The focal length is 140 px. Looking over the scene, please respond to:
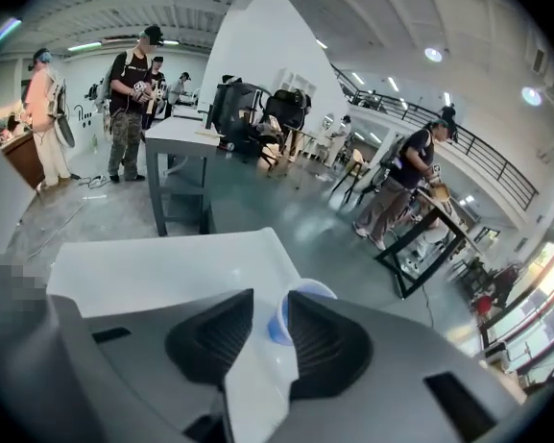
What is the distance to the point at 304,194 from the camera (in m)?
1.829

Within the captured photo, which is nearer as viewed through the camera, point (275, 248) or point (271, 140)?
point (275, 248)

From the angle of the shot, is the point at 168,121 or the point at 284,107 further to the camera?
the point at 284,107

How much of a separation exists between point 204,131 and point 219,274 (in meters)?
0.992

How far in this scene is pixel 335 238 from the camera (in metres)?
1.321

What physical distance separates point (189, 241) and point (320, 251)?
40.78 inches

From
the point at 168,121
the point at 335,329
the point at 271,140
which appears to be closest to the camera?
the point at 335,329

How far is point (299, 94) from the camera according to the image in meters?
1.750

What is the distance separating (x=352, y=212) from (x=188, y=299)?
86.33 inches

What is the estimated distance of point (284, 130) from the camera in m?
1.964

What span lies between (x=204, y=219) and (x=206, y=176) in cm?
38.1

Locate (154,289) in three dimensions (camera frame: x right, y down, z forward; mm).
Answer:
(-161, 92, 146)

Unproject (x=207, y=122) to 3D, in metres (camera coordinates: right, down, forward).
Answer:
(-0.497, -0.715, 0.858)

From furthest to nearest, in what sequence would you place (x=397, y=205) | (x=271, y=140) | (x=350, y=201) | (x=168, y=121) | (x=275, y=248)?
(x=350, y=201) → (x=271, y=140) → (x=397, y=205) → (x=168, y=121) → (x=275, y=248)

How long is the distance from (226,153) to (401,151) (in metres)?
2.234

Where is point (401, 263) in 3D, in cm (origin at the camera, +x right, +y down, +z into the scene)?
(141.6, 48.5, 132.6)

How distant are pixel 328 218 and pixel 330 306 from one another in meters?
1.593

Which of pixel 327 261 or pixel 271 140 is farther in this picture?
pixel 271 140

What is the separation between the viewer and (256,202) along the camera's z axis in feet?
4.262

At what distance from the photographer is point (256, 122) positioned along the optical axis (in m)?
1.968

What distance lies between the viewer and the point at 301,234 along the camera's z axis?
1.183 meters

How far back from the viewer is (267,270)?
236mm

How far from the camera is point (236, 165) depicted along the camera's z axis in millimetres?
1772
